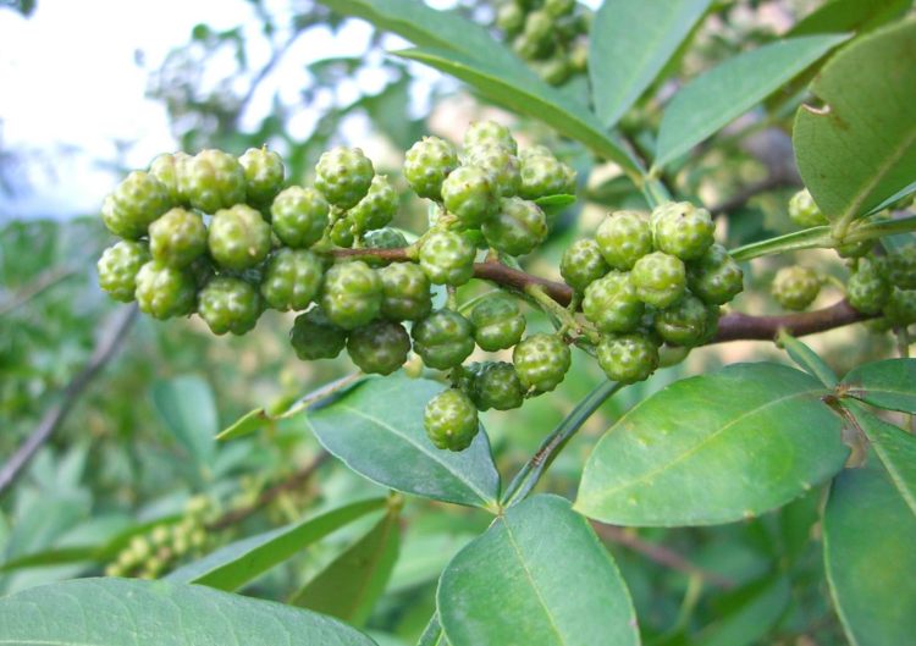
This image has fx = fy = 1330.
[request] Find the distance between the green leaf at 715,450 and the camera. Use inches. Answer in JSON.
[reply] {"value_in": 4.4}
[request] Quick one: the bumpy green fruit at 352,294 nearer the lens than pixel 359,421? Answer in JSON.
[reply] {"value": true}
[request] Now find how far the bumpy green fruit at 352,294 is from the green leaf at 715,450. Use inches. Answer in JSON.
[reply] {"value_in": 1.3}
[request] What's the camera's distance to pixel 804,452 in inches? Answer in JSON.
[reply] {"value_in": 4.4}
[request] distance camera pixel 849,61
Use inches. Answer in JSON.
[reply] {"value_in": 4.2}
